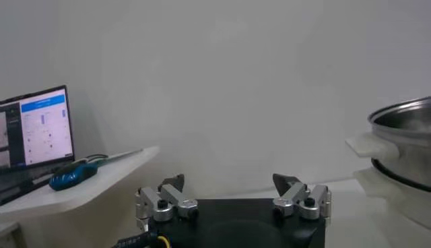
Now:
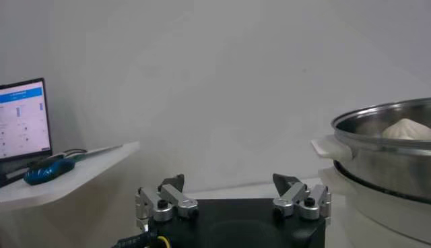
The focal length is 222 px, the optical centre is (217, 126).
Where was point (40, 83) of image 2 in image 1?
[63, 90]
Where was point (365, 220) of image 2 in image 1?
[417, 227]
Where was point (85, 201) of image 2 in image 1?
[106, 206]
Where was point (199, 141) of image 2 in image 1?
[219, 144]
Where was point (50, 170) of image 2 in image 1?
[73, 176]
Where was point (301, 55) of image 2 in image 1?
[325, 50]
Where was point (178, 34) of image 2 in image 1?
[195, 35]
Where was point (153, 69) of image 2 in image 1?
[171, 72]
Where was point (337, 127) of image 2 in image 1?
[376, 122]
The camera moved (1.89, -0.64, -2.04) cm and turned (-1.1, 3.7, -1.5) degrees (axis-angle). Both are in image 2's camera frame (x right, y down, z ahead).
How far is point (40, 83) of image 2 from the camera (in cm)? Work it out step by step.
Match in image 1: (63, 90)
Lens distortion: small
With the camera's turn undone = (63, 90) rotated by (1.1, -3.7, 1.5) degrees = (41, 79)
Disparity in y = 79 - 83 = -4 px, too small to triangulate
Depth by eye ≈ 69.1 cm
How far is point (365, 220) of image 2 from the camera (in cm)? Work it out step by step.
Match in image 1: (417, 227)
Lens distortion: small
With the camera's turn undone = (417, 227) rotated by (1.1, -3.7, 1.5) degrees = (388, 221)
Disparity in x = 388 - 365 = 23 px
Pixels from centre = 388 - 217 = 171 px
Depth = (focal length · move right - pixels from centre · move ahead) / disparity = (222 · 1.89 - 171 · (-2.04)) / 23 = (419.58 - (-348.84)) / 23 = 768.42 / 23 = 33.4 cm
